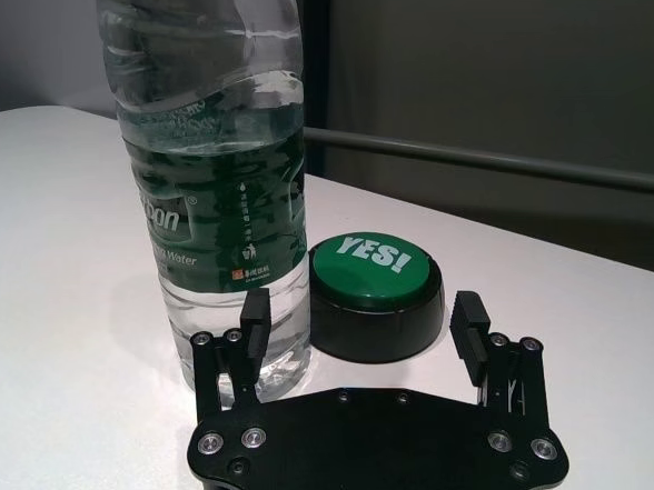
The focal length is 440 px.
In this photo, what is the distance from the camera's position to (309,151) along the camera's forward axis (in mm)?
934

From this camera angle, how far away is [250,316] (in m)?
0.156

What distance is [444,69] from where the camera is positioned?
0.717 m

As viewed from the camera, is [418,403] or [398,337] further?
[398,337]

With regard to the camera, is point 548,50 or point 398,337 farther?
point 548,50

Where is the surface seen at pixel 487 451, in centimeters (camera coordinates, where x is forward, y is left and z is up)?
(9.9, -3.7, -4.7)

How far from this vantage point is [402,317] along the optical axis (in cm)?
21.5

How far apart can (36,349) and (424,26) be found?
0.694 meters

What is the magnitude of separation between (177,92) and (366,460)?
0.356 feet

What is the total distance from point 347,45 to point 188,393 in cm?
71.9

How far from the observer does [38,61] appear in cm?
61.7

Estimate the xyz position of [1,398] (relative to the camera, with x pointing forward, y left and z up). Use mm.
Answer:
(204, 152, -72)

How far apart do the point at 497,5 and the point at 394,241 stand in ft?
1.850

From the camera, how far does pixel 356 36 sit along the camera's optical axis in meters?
0.761

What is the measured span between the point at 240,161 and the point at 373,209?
0.234 metres

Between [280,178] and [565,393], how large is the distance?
16.8 cm

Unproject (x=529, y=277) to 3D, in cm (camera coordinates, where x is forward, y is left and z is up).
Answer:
(28.4, -13.3, -2.1)

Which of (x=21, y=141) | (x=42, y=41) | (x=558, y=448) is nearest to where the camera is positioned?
(x=558, y=448)

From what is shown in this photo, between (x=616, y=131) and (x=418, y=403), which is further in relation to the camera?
(x=616, y=131)

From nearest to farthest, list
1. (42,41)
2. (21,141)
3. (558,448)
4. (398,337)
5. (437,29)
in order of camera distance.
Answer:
(558,448)
(398,337)
(21,141)
(42,41)
(437,29)

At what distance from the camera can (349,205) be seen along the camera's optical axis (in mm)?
373

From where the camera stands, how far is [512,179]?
0.760 meters

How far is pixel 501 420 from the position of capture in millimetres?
106
